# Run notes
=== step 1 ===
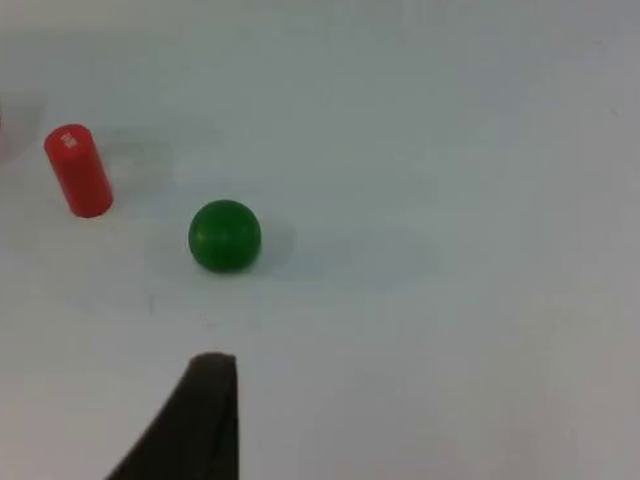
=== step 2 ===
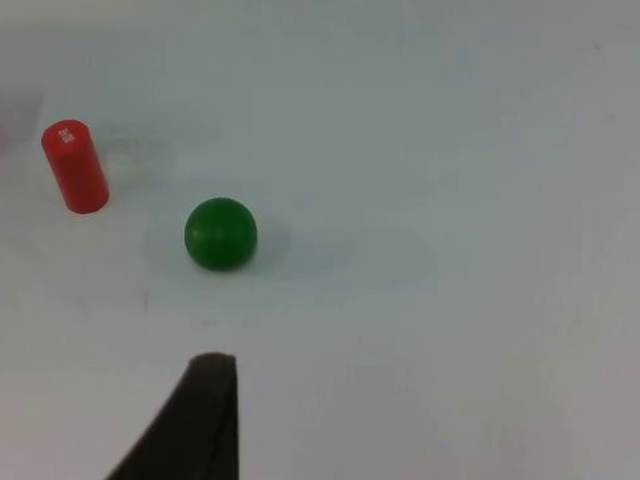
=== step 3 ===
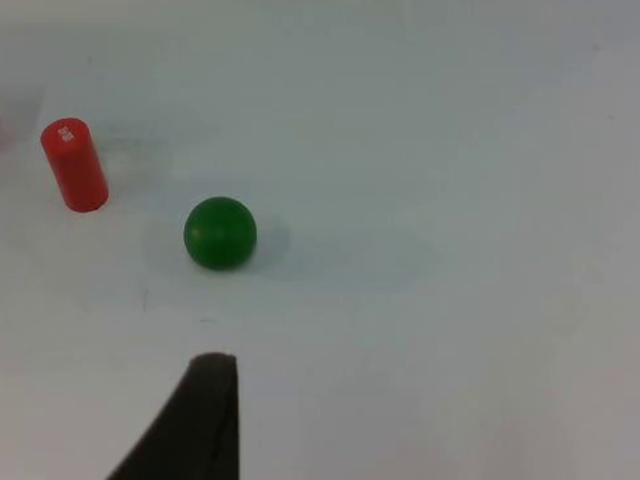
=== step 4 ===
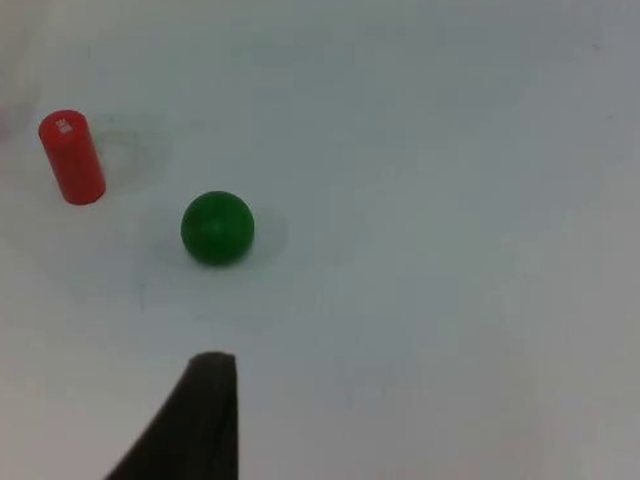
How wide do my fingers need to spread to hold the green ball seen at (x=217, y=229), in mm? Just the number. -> 43
